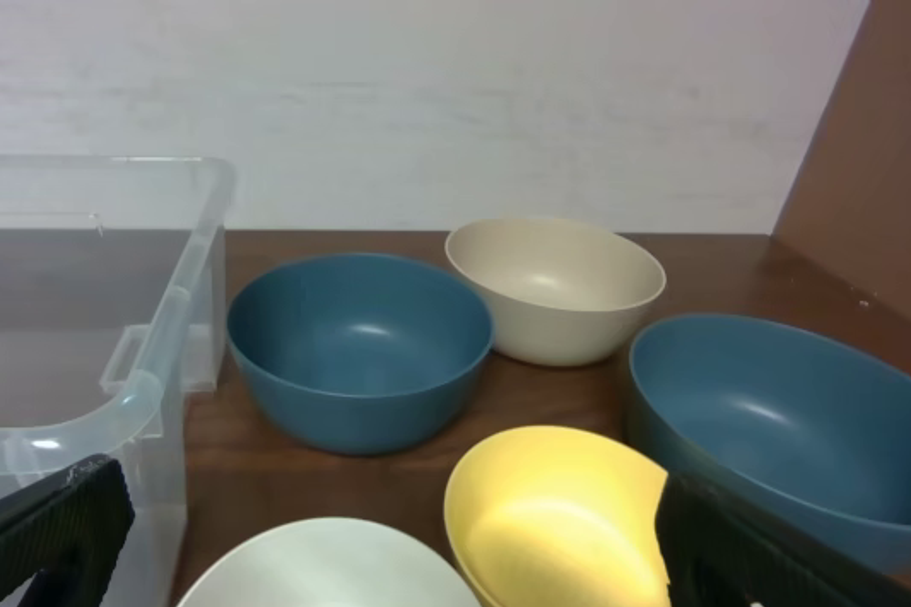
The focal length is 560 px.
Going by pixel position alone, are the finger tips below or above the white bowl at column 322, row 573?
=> In the picture, the finger tips are above the white bowl at column 322, row 573.
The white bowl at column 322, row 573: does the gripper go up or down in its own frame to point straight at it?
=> Move the gripper down.
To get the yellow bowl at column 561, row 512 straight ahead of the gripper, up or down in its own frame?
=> The gripper should go down.
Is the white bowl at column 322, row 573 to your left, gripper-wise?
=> yep
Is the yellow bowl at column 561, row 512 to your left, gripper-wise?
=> nope
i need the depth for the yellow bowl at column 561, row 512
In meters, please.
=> 0.293 metres, roughly.
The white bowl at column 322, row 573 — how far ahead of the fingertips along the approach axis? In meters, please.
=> 0.095 metres in the pointing direction.
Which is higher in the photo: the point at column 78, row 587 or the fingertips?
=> In the photo, the fingertips appear higher than the point at column 78, row 587.
